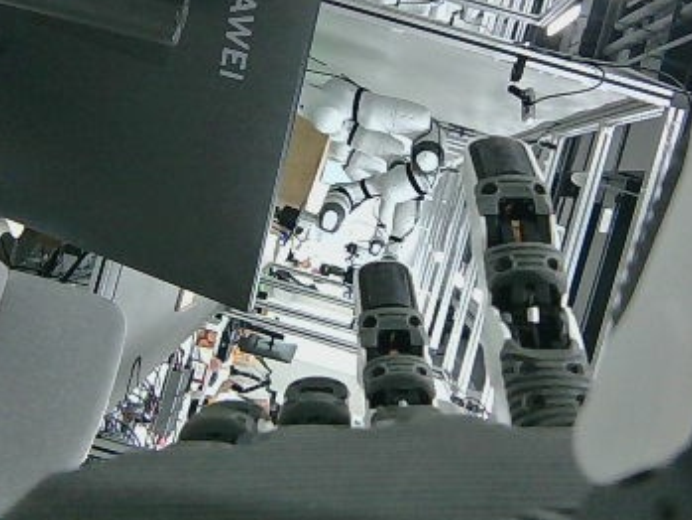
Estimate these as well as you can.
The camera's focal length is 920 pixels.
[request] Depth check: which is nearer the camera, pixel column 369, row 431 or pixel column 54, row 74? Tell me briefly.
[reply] pixel column 369, row 431
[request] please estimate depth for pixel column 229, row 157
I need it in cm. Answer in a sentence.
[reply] It's 70.8 cm away.
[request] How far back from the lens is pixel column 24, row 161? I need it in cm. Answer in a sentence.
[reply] I'd say 76.7 cm.
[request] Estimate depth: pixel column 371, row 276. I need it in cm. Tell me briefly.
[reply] Close to 27.3 cm.
